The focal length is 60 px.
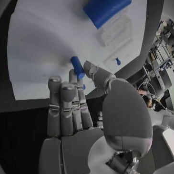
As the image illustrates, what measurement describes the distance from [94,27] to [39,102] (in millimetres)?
306

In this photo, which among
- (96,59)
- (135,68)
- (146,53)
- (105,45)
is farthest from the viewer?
(135,68)

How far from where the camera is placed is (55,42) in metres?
0.091

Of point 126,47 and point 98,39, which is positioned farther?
point 126,47

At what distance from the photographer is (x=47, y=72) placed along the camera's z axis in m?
0.130

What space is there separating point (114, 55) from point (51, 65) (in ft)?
0.566

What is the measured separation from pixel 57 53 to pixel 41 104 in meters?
0.259

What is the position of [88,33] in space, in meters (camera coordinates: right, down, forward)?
(0.001, -0.079, 0.103)

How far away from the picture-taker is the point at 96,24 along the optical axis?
0.070m

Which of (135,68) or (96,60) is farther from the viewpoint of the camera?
(135,68)

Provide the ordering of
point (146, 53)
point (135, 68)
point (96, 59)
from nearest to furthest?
point (96, 59), point (146, 53), point (135, 68)

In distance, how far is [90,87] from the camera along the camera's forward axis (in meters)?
0.356

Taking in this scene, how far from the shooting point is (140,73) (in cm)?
112.9

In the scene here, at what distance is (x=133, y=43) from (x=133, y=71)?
0.396 meters

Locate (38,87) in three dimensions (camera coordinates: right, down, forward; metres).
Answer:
(-0.139, 0.000, 0.157)

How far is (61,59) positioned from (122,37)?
15.3cm

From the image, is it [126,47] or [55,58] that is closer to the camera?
[55,58]

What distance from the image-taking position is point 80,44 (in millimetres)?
116

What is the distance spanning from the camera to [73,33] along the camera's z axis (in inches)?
3.64

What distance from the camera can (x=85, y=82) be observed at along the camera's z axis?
0.895 feet

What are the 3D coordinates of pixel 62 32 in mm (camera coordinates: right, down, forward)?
(-39, -67, 84)

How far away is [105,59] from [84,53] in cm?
8.2

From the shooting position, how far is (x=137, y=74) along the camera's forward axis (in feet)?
3.868
